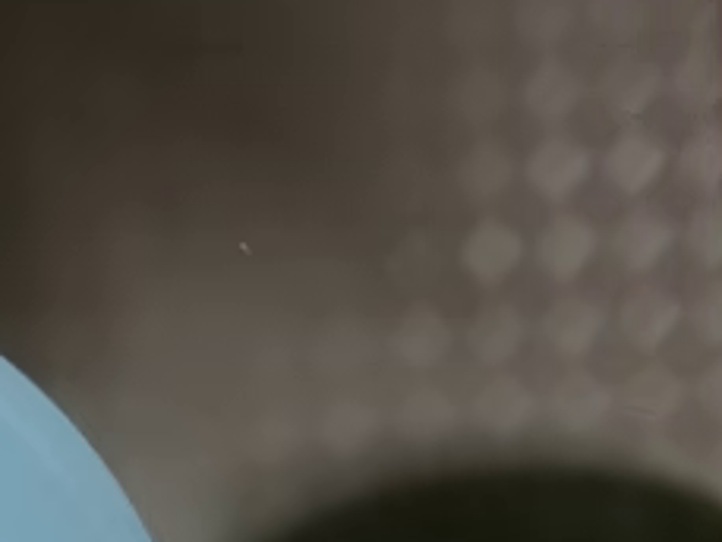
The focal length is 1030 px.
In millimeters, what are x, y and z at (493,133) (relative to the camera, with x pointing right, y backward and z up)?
(28, -238, 30)

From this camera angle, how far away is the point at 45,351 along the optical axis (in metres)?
0.212

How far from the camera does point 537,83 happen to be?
24.2 centimetres

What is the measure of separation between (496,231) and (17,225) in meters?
0.105

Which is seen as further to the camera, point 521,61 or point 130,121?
point 521,61

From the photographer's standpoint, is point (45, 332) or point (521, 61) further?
point (521, 61)

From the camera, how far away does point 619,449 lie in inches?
9.34

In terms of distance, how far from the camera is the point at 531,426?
0.766 ft

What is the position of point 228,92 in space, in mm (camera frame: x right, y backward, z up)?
(-30, -227, 39)

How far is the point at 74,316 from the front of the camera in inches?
8.44

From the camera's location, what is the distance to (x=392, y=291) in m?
0.230

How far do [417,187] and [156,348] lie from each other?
0.222 feet

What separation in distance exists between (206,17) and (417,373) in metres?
0.091

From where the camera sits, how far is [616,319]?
240 millimetres

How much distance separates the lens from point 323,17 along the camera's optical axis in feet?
0.764

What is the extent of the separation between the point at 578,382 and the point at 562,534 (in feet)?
0.111

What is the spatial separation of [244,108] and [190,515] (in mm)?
89

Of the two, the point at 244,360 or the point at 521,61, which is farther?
the point at 521,61

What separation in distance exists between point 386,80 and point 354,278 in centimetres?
4.4

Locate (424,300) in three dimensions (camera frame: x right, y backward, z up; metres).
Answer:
(0.013, -0.231, -0.007)

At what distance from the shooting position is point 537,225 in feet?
0.782
